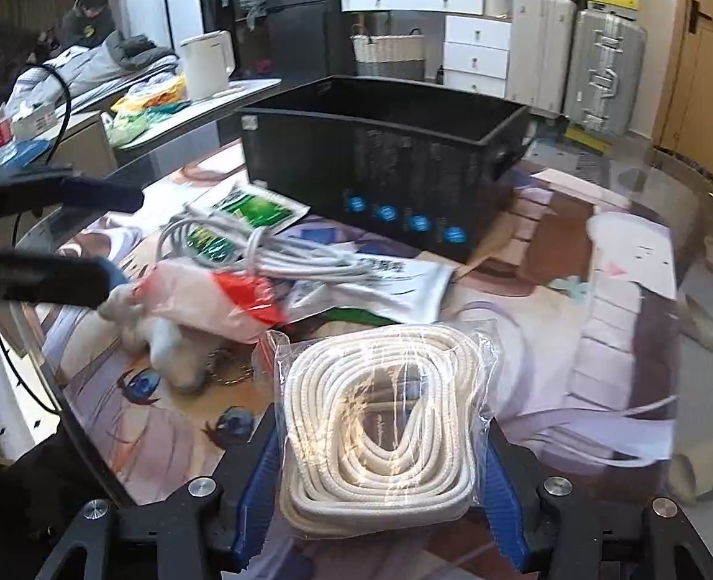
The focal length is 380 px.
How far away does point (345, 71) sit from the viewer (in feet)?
7.05

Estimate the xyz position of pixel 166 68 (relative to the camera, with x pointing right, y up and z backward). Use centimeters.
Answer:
(-100.9, 118.2, -158.0)

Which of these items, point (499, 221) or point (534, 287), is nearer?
point (534, 287)

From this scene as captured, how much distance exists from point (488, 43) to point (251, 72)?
181.0cm

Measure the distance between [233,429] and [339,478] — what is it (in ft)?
0.22

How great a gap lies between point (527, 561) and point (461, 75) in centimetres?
212.4

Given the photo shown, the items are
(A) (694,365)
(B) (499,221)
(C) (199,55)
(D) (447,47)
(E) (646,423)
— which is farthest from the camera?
(D) (447,47)

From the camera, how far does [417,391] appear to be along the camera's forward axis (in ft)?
0.36

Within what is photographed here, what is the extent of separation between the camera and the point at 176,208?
0.947 feet

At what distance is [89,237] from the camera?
0.893 ft

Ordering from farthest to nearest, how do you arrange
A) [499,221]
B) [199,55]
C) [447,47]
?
[447,47]
[199,55]
[499,221]

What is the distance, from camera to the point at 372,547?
0.11m

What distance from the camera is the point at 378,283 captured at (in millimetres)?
193

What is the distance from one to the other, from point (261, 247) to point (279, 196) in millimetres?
94

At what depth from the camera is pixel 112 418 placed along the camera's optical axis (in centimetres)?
14.6

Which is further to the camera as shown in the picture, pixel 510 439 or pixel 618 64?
pixel 618 64

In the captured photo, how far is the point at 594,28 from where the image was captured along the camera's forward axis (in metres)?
1.16

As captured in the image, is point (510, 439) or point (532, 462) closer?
point (532, 462)

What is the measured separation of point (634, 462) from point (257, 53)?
302.5 cm

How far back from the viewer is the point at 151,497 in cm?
11.9

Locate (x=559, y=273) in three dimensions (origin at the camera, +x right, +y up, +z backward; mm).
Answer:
(121, 11, -207)

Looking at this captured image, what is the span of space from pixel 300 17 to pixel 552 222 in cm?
243.3

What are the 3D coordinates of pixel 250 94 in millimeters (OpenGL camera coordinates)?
(-333, 610, -1043)
